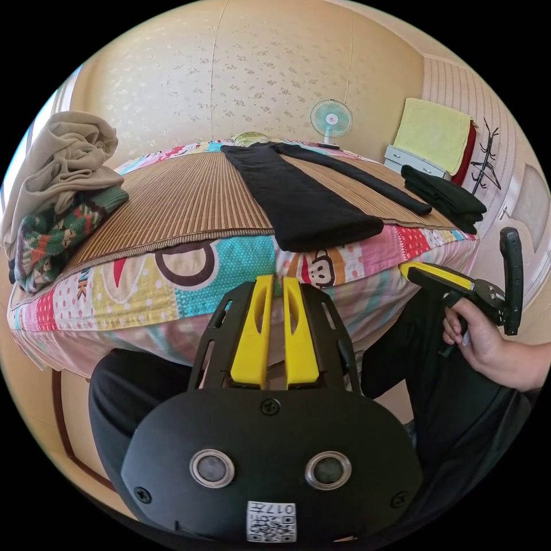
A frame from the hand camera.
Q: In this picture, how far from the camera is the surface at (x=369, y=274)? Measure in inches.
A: 8.7 inches
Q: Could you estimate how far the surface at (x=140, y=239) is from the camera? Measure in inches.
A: 6.9 inches
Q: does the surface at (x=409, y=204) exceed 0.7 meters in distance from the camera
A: No
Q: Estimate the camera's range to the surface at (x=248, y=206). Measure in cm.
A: 25.5 centimeters
